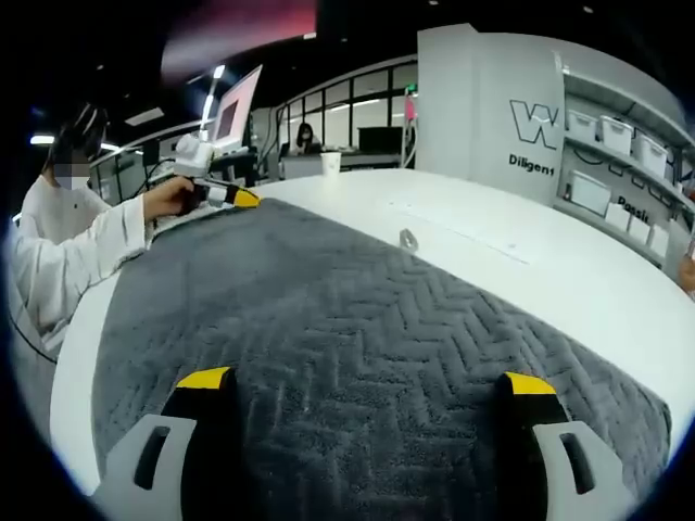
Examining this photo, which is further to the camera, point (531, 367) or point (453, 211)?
point (453, 211)

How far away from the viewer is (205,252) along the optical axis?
9.66 inches

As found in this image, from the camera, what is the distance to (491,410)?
8.8cm

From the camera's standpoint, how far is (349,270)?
0.685ft

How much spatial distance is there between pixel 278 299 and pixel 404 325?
0.097 metres

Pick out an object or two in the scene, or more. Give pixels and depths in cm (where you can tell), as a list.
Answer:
- white-sleeved person [76,250]
- dark grey herringbone towel [348,326]: 14.8 cm
- white table [565,271]

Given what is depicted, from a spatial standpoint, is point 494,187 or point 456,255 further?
point 494,187

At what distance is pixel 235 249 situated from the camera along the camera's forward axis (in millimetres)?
252

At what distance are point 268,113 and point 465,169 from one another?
573.7cm

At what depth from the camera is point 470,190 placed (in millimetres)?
627

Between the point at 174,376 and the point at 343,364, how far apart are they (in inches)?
4.38

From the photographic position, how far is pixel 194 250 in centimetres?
25.3

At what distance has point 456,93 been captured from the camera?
185.5cm

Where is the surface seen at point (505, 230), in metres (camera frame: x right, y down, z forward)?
(0.243, -0.066, 0.323)

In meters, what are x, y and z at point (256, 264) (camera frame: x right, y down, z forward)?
(-0.104, -0.006, 0.219)

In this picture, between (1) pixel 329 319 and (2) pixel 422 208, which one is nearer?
(1) pixel 329 319

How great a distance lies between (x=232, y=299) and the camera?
16.9 cm

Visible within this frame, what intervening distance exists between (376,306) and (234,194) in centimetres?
33.2
